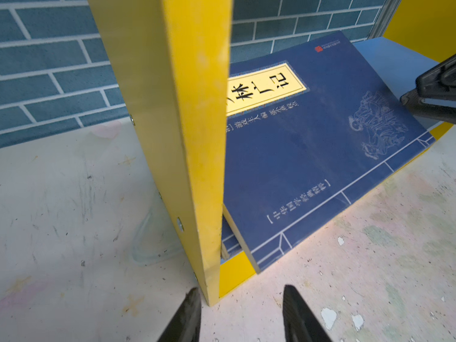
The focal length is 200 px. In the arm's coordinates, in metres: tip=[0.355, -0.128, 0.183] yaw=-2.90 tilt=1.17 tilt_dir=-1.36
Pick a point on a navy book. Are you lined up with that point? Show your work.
Navy book: at (322, 132)
Where the gripper would land if lowered straight down: (224, 335)
Error right in the image ≈ 0.057 m
Error up in the image ≈ 0.092 m
Image right, in the arm's axes = (cos(yaw), sin(yaw)) = (cos(-2.90), sin(-2.90)) = (-0.971, -0.239)
Image up, in the arm's axes = (-sin(yaw), cos(yaw)) = (0.239, -0.971)
Move = error right × image right + error up × image up = 0.057 × (-0.971, -0.239) + 0.092 × (0.239, -0.971) = (-0.033, -0.103) m
New position = tip + move = (0.355, -0.128) + (-0.033, -0.103) = (0.322, -0.231) m
Distance to move = √((-0.033)² + (-0.103)²) = 0.108 m
Lined up (within 0.02 m)? 0.108 ≥ 0.02, so no
